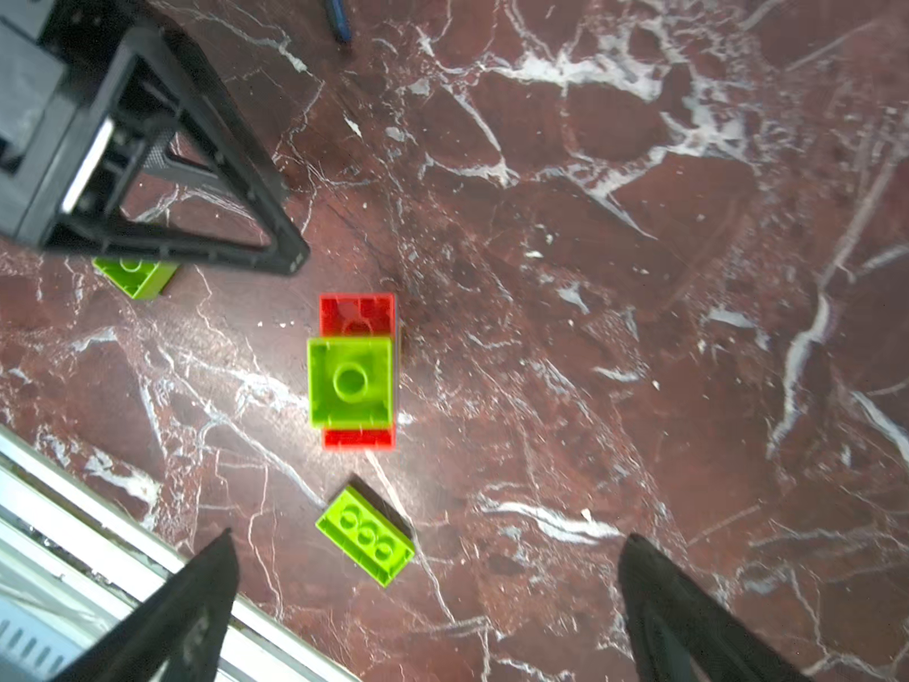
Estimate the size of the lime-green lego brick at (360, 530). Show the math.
Real span ≈ 6.5 cm
Edges: (331, 504), (402, 568)
Span in the image = sqrt((402 - 331)^2 + (568 - 504)^2) = 96 px
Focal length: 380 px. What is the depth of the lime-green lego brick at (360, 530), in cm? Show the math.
Depth = focal length * real span / span in the image = 380 * 6.5 / 96 = 25.7 cm
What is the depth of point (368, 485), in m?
0.275
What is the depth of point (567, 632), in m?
0.290
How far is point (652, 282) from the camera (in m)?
0.267
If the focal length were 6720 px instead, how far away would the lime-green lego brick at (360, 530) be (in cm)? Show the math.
Depth = focal length * real span / span in the image = 6720 * 6.5 / 96 = 455.0 cm
